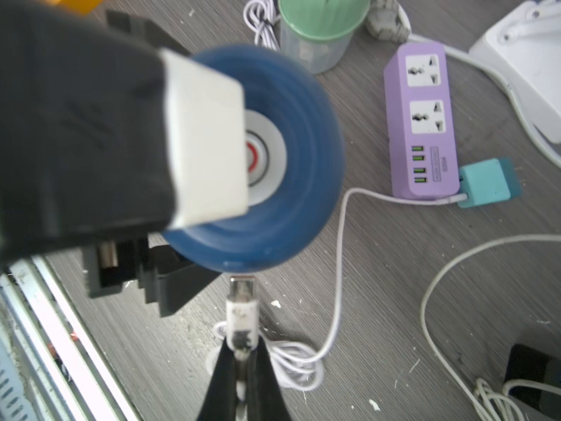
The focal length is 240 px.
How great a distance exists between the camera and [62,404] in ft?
0.784

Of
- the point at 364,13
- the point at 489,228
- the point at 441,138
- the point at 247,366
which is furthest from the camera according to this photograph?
the point at 489,228

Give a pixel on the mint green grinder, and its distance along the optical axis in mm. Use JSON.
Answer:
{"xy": [320, 29], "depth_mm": 229}

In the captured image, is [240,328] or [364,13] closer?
[240,328]

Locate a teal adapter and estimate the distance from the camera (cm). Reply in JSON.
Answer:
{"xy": [487, 182], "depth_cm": 26.7}

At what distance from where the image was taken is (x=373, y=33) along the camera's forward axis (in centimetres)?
30.7

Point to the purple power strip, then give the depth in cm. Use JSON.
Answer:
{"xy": [420, 124], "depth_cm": 26.7}

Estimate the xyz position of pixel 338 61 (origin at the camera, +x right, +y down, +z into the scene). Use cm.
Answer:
(6.8, -16.8, 30.1)

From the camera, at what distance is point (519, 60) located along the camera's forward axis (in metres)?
0.289

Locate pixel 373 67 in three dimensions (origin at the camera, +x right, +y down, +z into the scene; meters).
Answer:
(0.111, -0.162, 0.308)

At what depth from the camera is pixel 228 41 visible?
30.4 cm

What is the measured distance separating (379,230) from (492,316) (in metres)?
0.134

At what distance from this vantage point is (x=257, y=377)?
0.071 metres

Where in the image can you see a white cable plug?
[241, 309]

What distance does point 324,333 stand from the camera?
0.265 m

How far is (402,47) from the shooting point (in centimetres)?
27.5

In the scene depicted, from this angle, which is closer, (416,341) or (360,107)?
(416,341)

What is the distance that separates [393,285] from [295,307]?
0.109 metres

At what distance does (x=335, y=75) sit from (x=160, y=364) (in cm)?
38.3

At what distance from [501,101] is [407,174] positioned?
0.505ft

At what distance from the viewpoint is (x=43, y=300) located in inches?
9.88
